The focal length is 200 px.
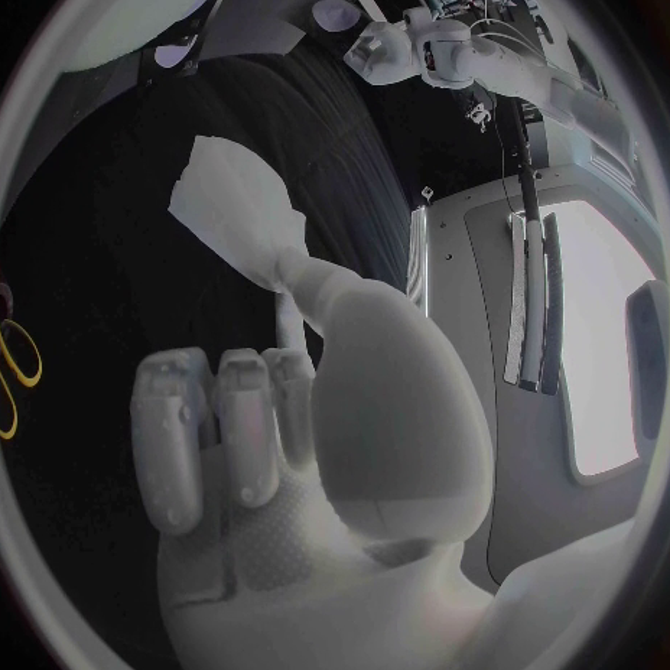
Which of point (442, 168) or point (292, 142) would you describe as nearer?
point (292, 142)

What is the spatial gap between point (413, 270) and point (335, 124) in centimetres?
141.8

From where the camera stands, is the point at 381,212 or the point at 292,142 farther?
the point at 381,212

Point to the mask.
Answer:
[236,215]

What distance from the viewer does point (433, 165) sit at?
2021mm

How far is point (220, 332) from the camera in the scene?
0.515m

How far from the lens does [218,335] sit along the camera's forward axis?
51.1cm

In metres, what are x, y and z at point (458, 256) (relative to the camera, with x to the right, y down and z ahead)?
(1.269, -0.637, 1.705)

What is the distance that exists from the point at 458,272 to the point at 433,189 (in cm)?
135.3

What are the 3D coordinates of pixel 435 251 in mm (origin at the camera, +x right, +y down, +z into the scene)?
(1129, -738, 1943)

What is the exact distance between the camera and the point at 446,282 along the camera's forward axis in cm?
166.2

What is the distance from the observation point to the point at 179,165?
1.259 feet

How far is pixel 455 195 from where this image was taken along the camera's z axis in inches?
83.92

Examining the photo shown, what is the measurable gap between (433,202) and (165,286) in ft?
10.154

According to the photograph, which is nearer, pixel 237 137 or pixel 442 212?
pixel 237 137

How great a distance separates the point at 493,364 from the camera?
109.8 cm

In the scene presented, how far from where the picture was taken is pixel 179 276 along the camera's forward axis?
0.416 meters

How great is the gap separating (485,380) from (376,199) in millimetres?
1462
